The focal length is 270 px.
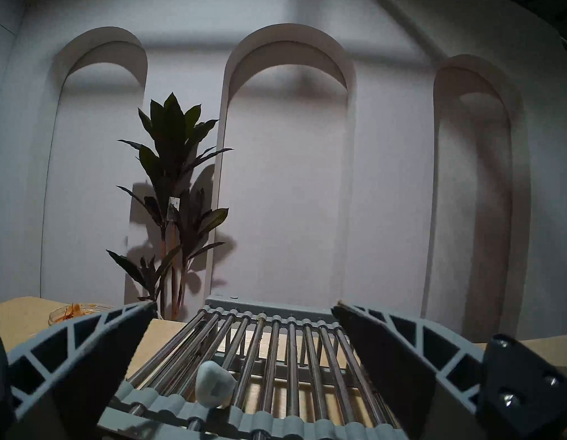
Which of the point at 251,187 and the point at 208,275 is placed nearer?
the point at 208,275

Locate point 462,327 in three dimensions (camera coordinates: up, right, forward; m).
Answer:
(-0.742, 1.272, 1.822)

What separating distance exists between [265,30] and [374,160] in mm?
1061

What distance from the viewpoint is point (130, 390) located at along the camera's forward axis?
0.14 m

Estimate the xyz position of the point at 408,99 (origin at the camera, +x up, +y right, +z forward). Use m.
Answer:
(0.732, 0.768, 1.645)

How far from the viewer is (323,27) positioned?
64.15 inches

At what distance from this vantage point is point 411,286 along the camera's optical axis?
1.61 m

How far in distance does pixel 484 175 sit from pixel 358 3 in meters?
1.44

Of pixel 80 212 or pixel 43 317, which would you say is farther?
pixel 80 212

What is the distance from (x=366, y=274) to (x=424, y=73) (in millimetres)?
1301

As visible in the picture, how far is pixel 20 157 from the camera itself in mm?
1481

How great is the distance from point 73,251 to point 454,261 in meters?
2.65

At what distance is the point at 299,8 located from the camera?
5.328 feet

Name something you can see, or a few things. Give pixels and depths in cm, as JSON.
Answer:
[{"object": "knife", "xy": [214, 384], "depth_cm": 11.7}]

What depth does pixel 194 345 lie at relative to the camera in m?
0.21

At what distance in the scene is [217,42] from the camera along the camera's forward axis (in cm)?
158.0

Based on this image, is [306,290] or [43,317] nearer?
[43,317]

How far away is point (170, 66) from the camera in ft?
5.11
